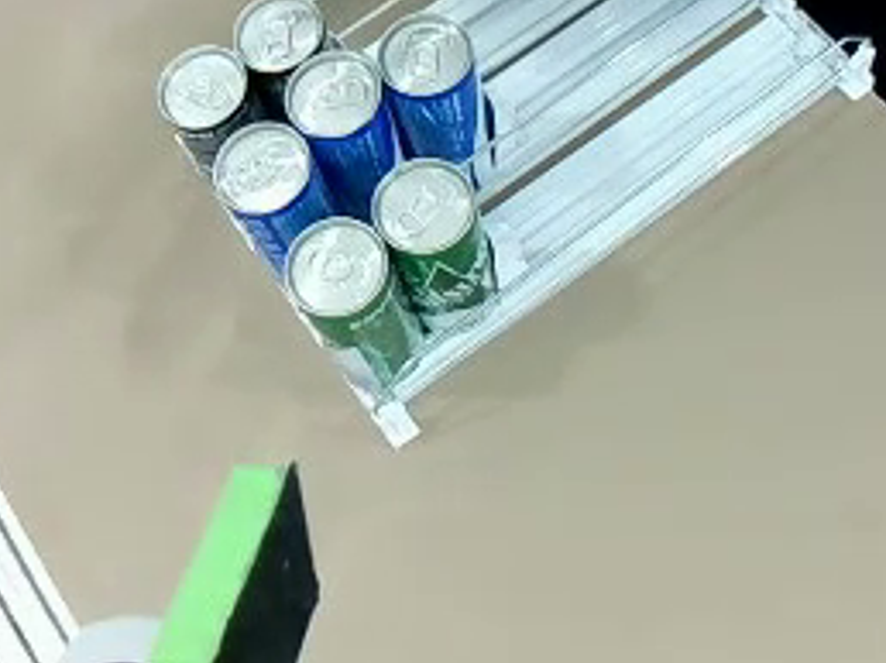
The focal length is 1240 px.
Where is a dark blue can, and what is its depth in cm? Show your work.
Position in the image: (430, 73)
Endpoints: (390, 99), (478, 82)
Size in the image = sqrt((478 - 390)**2 + (99 - 82)**2) = 90 px
Physical size ~ 4.7 cm
Distance = focal length * physical size / size in the image = 1240 * 4.7 / 90 = 64.8 cm
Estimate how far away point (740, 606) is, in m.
0.653
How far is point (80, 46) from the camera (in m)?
0.818
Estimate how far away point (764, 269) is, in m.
0.741
